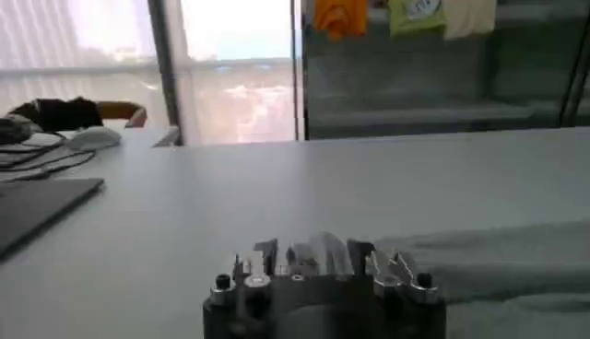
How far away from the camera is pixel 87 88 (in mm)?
1698

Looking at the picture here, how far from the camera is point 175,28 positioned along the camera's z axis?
158.2cm

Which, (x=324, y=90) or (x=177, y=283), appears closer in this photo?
(x=177, y=283)

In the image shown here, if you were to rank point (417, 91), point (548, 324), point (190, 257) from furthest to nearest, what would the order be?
point (417, 91)
point (190, 257)
point (548, 324)

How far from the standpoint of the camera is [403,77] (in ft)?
4.86

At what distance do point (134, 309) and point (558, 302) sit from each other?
29.5 cm

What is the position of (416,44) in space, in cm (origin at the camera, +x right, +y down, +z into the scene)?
(56.9, -60.9, 143.0)

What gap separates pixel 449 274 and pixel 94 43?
6.511 ft

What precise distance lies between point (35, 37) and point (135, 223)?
1.90 meters

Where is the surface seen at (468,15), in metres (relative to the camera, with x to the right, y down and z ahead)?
(0.605, -0.554, 1.056)

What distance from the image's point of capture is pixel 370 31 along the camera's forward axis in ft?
3.57

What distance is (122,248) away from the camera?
0.29m

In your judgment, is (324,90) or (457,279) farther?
(324,90)

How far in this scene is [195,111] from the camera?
68.17 inches

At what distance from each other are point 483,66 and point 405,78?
1.244 feet

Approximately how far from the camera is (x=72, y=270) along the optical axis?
262mm

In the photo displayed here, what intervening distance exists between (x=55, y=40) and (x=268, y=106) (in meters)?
1.18

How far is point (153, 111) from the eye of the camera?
68.75 inches

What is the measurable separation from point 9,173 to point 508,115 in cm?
149.6

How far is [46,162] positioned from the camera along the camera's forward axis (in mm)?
541

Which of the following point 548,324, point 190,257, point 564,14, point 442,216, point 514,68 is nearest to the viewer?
point 548,324

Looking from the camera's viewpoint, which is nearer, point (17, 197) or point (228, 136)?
point (17, 197)

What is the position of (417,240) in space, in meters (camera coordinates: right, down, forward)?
(0.113, 0.063, 0.282)
